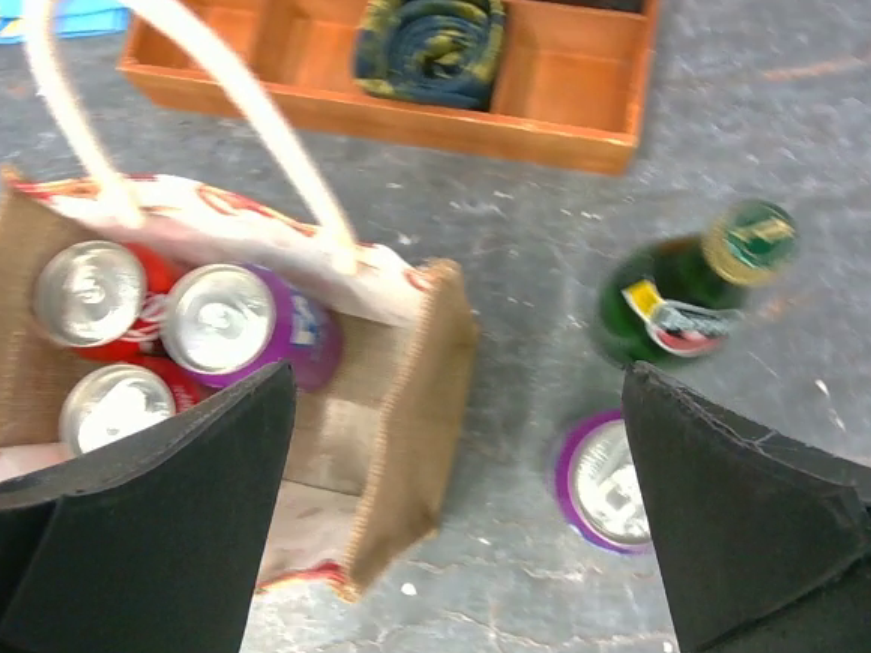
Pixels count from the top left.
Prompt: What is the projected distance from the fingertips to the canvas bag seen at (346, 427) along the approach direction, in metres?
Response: 0.102

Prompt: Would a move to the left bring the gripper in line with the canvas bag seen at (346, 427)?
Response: Yes.

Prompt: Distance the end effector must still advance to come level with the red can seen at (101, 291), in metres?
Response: 0.108

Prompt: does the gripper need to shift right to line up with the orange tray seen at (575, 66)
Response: Yes.

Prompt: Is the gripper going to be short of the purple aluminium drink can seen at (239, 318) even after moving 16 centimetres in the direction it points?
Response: No.

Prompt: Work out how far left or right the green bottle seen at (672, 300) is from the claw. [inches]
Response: right: 3.6

